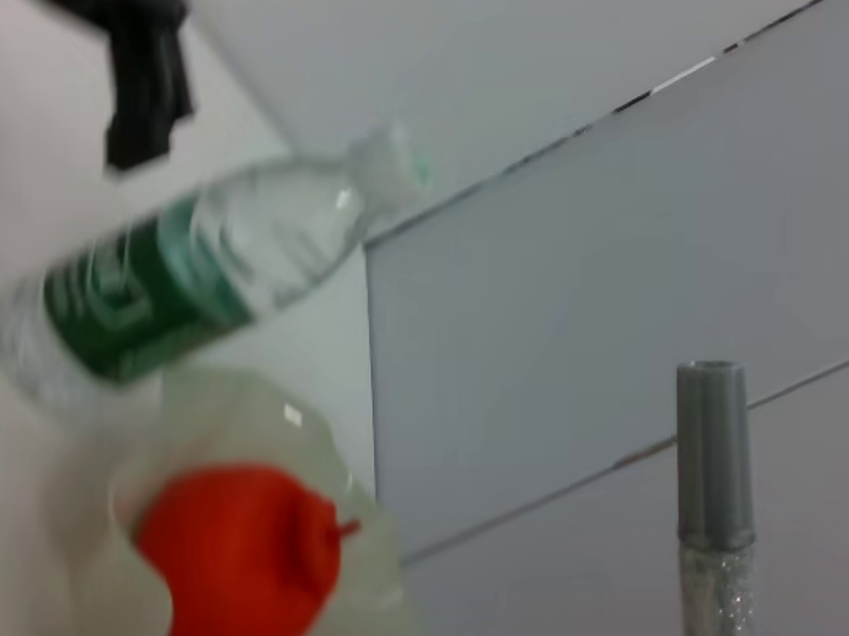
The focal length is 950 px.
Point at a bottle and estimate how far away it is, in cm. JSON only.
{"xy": [235, 251], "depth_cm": 35.7}
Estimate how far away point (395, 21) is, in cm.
81.5
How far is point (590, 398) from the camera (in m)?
0.62
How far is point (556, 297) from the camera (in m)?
0.72
